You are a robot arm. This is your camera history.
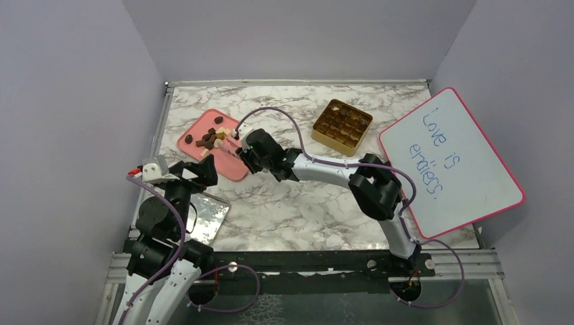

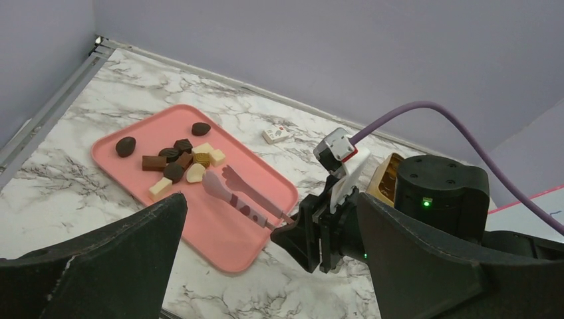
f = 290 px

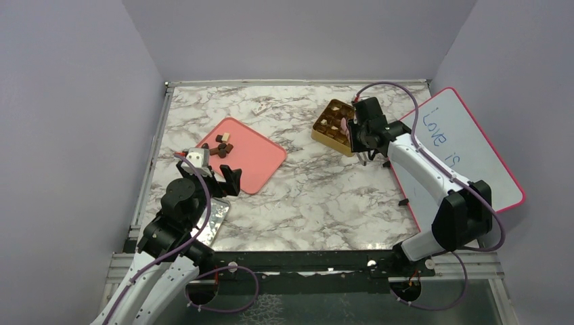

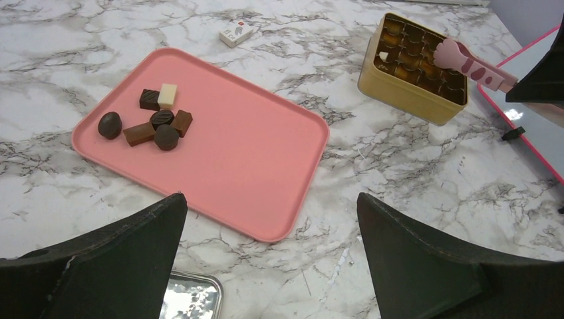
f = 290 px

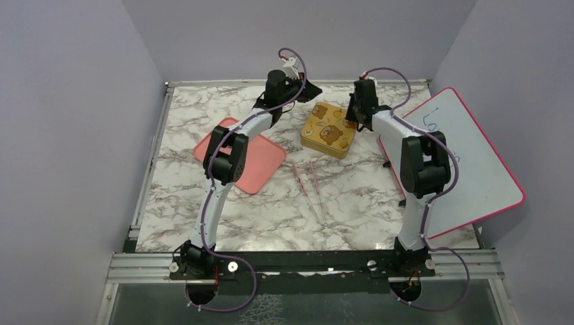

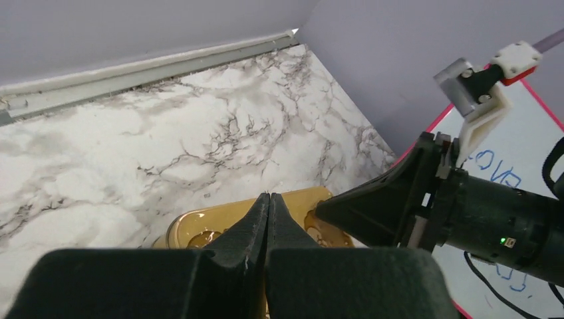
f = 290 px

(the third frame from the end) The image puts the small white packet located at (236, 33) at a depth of 50 cm.
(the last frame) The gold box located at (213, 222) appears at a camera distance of 22 cm.
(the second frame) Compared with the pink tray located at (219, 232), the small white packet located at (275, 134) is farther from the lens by 19 cm.
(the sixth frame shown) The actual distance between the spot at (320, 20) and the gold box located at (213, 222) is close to 54 cm.
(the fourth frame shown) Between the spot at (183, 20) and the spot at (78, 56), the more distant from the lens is the spot at (183, 20).
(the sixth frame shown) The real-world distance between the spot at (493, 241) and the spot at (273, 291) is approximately 22 cm.
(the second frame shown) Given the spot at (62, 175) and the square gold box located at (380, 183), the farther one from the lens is the square gold box located at (380, 183).
